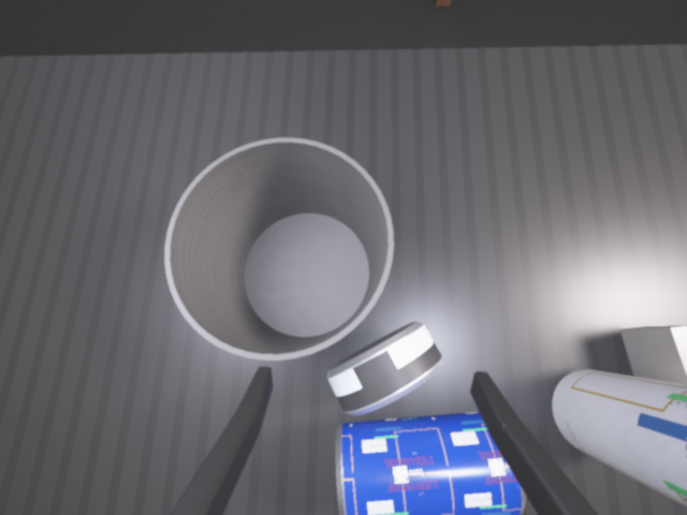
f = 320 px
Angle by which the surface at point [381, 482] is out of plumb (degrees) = 81°
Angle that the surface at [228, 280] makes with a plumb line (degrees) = 5°
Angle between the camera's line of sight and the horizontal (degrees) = 76°
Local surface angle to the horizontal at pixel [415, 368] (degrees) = 23°
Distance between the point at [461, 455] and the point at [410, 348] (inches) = 3.1in
